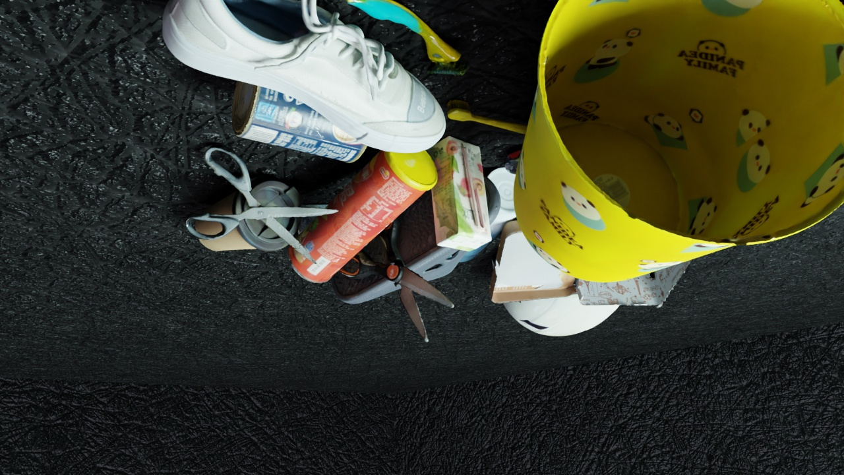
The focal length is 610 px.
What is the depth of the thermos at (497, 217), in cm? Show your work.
Edges: (501, 167), (471, 259)
Actual size across the line of sight ≈ 13.7 cm
Apparent size = √((501 - 471)² + (259 - 167)²) = 97 px
Depth = focal length · actual size / apparent size = 610 · 13.7 / 97 = 86.2 cm
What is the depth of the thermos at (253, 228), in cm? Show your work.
Edges: (201, 243), (300, 203)
Actual size across the line of sight ≈ 13.6 cm
Apparent size = √((300 - 201)² + (243 - 203)²) = 107 px
Depth = focal length · actual size / apparent size = 610 · 13.6 / 107 = 77.5 cm
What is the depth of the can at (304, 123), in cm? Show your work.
Edges: (232, 113), (366, 147)
Actual size across the line of sight ≈ 12.4 cm
Apparent size = √((366 - 232)² + (147 - 113)²) = 138 px
Depth = focal length · actual size / apparent size = 610 · 12.4 / 138 = 54.8 cm
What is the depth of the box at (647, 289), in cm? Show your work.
Edges: (494, 261), (665, 301)
Actual size across the line of sight ≈ 24.5 cm
Apparent size = √((665 - 494)² + (301 - 261)²) = 176 px
Depth = focal length · actual size / apparent size = 610 · 24.5 / 176 = 84.9 cm
